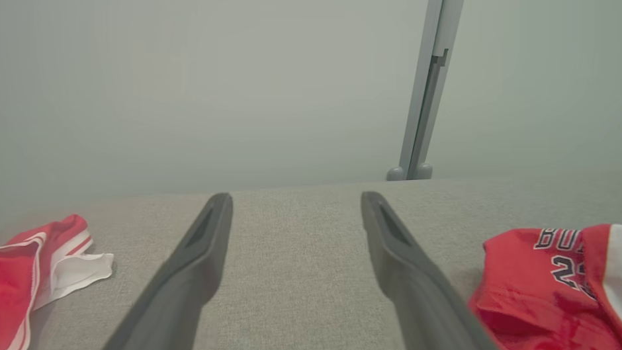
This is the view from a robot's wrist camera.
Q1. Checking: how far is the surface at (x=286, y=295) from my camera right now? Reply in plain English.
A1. Looks like 27.7 centimeters.

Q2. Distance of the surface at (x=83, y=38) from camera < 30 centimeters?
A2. No.

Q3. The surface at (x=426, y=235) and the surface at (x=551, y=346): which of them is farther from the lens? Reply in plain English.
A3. The surface at (x=426, y=235) is the more distant one.

